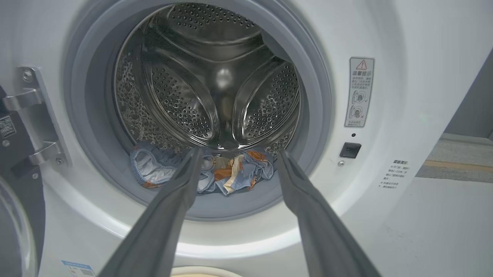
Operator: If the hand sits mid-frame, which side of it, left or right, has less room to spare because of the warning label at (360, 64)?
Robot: right
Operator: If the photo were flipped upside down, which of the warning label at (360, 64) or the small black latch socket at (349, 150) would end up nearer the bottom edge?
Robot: the warning label
